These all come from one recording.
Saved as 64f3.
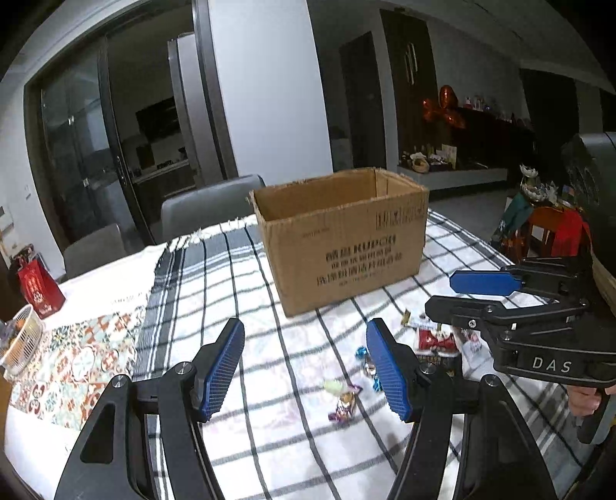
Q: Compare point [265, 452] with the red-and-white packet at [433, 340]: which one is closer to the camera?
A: point [265, 452]
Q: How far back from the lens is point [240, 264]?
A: about 47.7 cm
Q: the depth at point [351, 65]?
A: about 236.2 cm
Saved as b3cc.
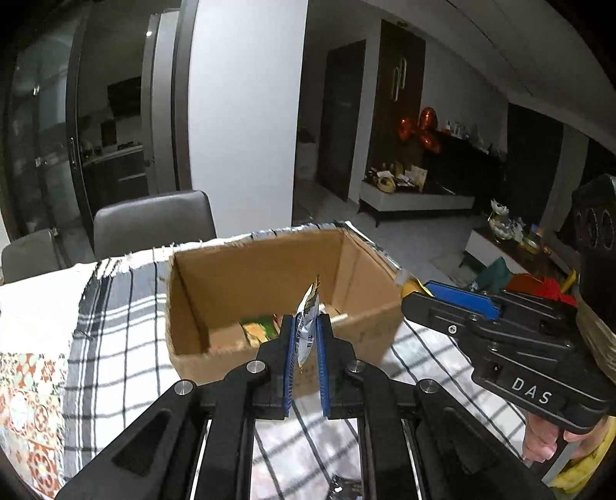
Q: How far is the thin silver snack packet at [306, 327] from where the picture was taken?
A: about 11.2 cm
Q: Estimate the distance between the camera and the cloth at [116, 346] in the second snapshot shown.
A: about 28.0 cm
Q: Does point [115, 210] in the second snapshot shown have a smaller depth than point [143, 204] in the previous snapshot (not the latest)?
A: yes
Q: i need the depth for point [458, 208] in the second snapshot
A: about 275.3 cm
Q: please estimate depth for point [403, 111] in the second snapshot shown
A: about 201.8 cm
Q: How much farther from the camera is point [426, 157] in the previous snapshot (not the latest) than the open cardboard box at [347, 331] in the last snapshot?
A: 200.7 cm
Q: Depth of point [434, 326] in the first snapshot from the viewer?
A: about 27.3 cm
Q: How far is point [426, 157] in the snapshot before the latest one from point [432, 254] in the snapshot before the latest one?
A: about 239.9 cm
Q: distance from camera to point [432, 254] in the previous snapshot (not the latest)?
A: about 41.2 cm
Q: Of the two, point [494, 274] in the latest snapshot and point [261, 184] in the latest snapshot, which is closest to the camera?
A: point [494, 274] in the latest snapshot
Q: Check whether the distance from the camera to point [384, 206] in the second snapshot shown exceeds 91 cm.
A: yes
